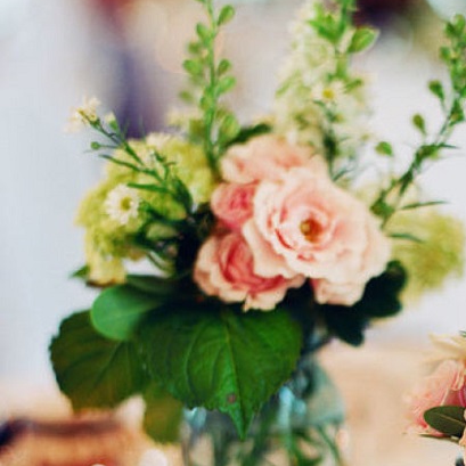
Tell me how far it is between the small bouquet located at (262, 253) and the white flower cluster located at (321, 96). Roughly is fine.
Around 9 cm
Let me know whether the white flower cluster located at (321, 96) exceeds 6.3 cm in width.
No
